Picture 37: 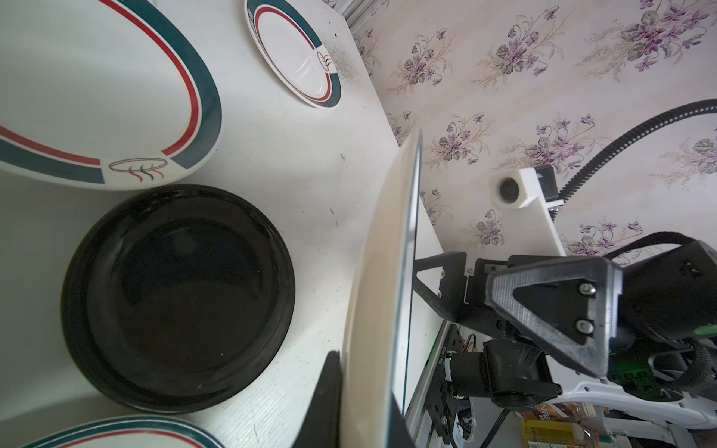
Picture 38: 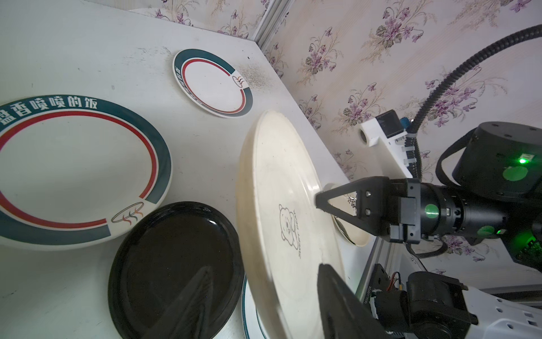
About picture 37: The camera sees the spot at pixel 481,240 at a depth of 0.68 meters.
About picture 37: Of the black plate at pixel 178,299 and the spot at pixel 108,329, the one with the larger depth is the black plate at pixel 178,299.
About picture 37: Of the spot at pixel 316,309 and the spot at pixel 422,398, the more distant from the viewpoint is the spot at pixel 422,398.
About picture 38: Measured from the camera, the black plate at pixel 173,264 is 0.23 meters away.
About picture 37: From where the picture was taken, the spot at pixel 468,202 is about 0.68 meters away.
